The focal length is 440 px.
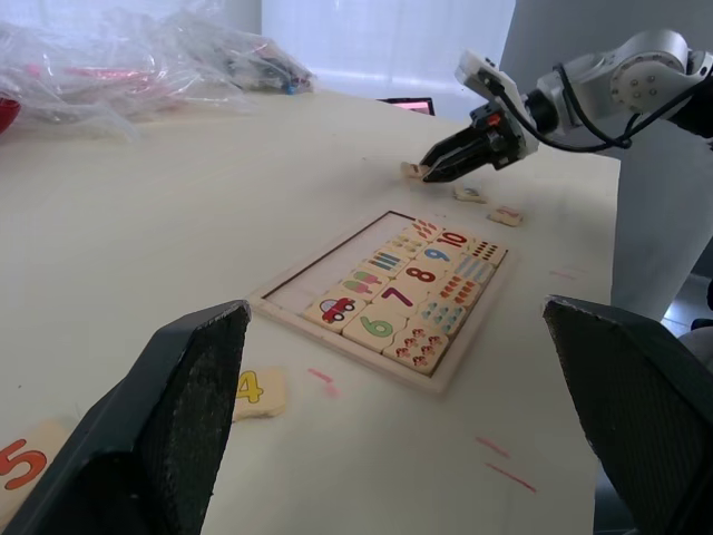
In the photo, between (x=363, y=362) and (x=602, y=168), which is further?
(x=602, y=168)

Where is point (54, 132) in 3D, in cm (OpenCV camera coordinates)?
(-32.5, -14.5, 47.1)

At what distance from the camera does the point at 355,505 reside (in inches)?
6.60

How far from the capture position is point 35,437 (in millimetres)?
171

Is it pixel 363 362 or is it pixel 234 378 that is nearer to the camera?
pixel 234 378

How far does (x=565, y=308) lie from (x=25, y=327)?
9.85 inches

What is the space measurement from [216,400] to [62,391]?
153 mm

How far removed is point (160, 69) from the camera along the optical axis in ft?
1.874

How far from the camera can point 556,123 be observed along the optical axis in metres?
0.430

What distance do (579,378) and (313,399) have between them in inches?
5.69

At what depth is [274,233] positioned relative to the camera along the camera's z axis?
34.5 centimetres

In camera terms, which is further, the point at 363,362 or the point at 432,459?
the point at 363,362

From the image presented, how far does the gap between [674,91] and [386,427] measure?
38.2 cm

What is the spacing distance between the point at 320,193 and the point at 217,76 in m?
0.409

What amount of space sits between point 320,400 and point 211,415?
0.449 ft

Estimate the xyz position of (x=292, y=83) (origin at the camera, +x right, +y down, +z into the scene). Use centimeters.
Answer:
(-11.8, -34.3, 82.0)

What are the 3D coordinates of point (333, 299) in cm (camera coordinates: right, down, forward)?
(-1.4, 2.0, 27.5)

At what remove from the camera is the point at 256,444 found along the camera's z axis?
0.606 feet

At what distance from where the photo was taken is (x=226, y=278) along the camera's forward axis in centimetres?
28.4

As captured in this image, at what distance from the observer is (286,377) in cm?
22.0

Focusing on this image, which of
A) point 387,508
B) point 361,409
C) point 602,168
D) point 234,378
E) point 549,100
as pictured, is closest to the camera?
point 234,378

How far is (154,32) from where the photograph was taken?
2.198 feet

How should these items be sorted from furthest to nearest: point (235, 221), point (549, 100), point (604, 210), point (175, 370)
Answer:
point (604, 210), point (549, 100), point (235, 221), point (175, 370)
